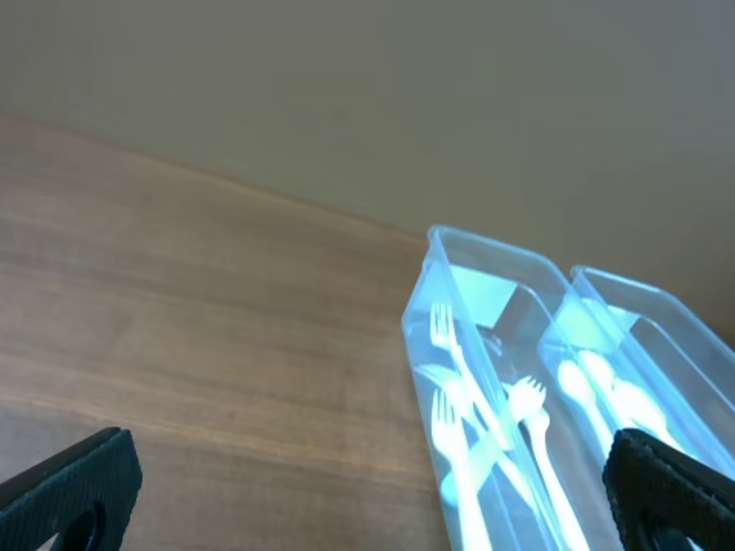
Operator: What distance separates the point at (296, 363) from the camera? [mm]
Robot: The point at (296, 363) sits about 383 mm away.
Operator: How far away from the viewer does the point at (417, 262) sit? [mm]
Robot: The camera is 602 mm from the point at (417, 262).
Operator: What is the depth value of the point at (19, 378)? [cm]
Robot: Roughly 29.0 cm.
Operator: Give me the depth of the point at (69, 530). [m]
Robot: 0.079 m or so.
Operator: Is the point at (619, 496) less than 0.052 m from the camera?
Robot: no
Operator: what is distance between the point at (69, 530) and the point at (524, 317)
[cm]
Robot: That's roughly 46.1 cm.
